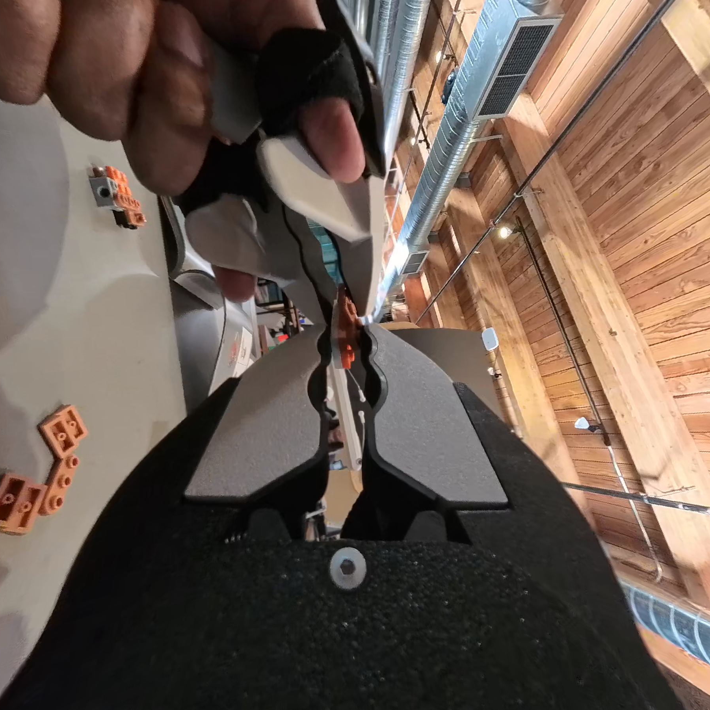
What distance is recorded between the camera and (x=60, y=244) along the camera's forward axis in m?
0.151

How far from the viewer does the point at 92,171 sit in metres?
0.185

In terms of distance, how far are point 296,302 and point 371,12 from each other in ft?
22.869

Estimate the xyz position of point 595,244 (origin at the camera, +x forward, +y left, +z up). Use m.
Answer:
(2.672, -2.005, 0.927)

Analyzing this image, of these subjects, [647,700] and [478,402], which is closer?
[647,700]

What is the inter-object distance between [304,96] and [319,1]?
2.18 inches

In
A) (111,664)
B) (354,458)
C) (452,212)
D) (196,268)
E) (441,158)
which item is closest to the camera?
(111,664)

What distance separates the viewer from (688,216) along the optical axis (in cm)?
205.6

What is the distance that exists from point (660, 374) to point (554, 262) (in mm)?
1128

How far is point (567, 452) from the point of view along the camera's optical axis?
11.404ft

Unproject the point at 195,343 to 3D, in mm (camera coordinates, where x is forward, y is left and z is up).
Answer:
(312, 159, 12)

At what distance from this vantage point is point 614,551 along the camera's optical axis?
318.6 centimetres

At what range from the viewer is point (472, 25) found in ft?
10.581

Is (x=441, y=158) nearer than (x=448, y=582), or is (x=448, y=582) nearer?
(x=448, y=582)

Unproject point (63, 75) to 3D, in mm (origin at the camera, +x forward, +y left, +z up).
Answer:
(85, 82, 79)

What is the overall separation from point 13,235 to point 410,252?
15.832 ft

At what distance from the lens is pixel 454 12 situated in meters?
3.231

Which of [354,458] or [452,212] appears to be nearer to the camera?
[354,458]

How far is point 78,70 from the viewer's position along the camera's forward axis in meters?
0.084

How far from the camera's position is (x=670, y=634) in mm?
1869

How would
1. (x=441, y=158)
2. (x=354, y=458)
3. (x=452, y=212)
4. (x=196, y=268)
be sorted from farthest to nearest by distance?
(x=452, y=212) → (x=441, y=158) → (x=354, y=458) → (x=196, y=268)

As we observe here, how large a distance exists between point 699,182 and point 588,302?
0.895 meters

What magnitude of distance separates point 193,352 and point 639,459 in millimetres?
3054
